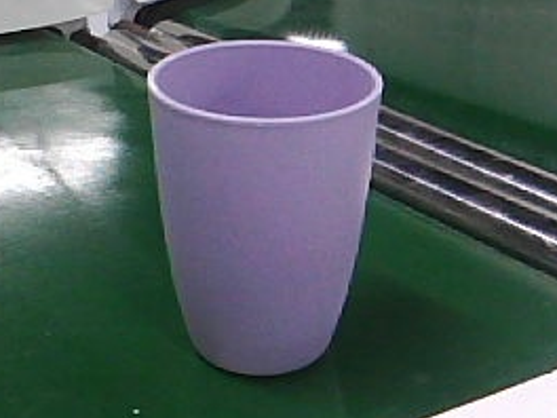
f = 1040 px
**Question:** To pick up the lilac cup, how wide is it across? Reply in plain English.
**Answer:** To grasp the lilac cup, the gripper must open about 6.8 cm.

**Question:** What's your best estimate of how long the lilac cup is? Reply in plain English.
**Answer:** The maximum extent of the lilac cup is roughly 12.0 cm.

